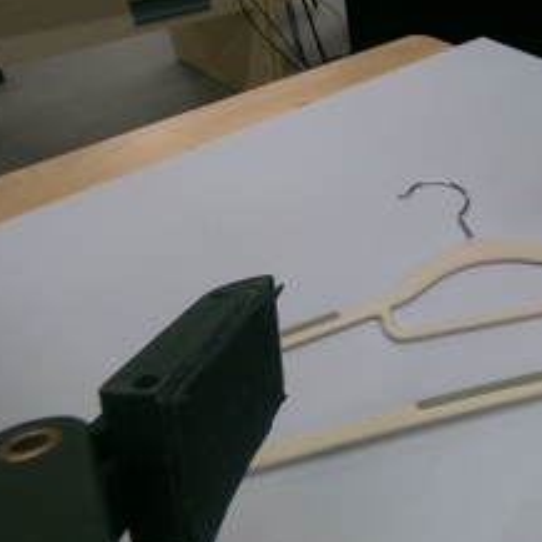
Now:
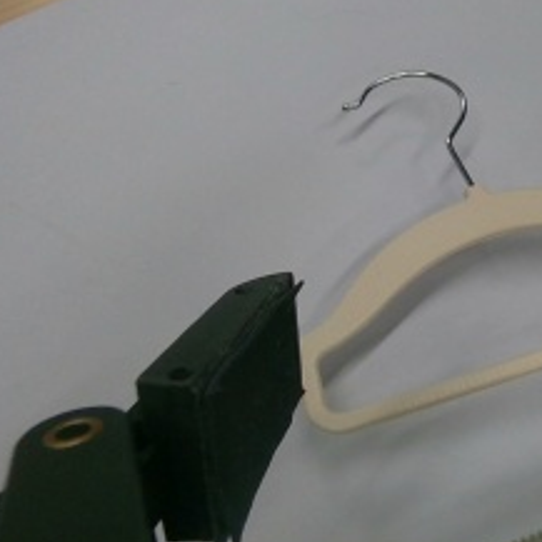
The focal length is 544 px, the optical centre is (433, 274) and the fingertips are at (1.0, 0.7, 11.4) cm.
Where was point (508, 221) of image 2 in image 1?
[492, 250]
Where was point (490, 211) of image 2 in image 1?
[482, 245]
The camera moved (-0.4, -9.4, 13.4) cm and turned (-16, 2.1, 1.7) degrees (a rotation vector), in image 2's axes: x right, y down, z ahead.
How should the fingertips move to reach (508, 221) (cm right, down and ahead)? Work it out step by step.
In image 1: (492, 250)
Lens distortion: small
Without the rotation = (492, 250) rotated by (16, -2.1, -1.7) degrees = (471, 90)
Shift in y = 90 − 221 = -131 px
Pixels from centre = 90 − 274 = -184 px
Depth = (focal length × move down − pixels from centre × move ahead) / shift = (544 × (-9.4) − (-184) × 13.4) / (-131) = (-5113.6 − (-2465.6)) / (-131) = -2648 / (-131) = 20.2 cm
Right of the camera = (x − centre x) × depth / focal length = (508 − 433) × 20.2 / 544 = 2.8 cm
Down from the camera = (y − centre y) × depth / focal length = (221 − 274) × 20.2 / 544 = -2.0 cm
From the fingertips = (right, down, depth) − fingertips = (2.8, -2.0, 20.2) − (1.0, 0.7, 11.4) = (1.8, -2.7, 8.8) cm
Between the fingers? no
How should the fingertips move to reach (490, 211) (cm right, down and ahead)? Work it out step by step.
In image 1: (482, 245)
Lens distortion: small
Without the rotation = (482, 245) rotated by (16, -2.1, -1.7) degrees = (461, 85)
Shift in y = 85 − 211 = -126 px
Pixels from centre = 85 − 274 = -189 px
Depth = (focal length × move down − pixels from centre × move ahead) / shift = (544 × (-9.4) − (-189) × 13.4) / (-126) = (-5113.6 − (-2532.6)) / (-126) = -2581 / (-126) = 20.5 cm
Right of the camera = (x − centre x) × depth / focal length = (490 − 433) × 20.5 / 544 = 2.1 cm
Down from the camera = (y − centre y) × depth / focal length = (211 − 274) × 20.5 / 544 = -2.4 cm
From the fingertips = (right, down, depth) − fingertips = (2.1, -2.4, 20.5) − (1.0, 0.7, 11.4) = (1.1, -3.1, 9.1) cm
Between the fingers? no
